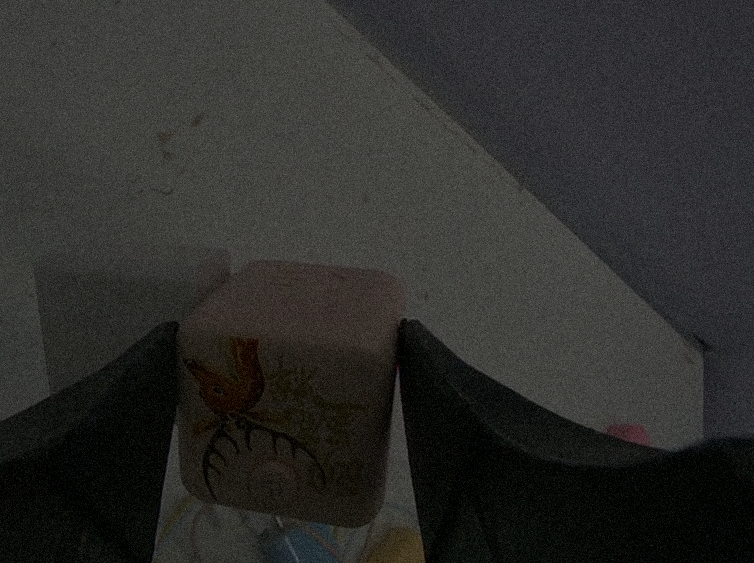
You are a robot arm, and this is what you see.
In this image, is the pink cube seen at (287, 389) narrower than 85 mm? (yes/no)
Yes
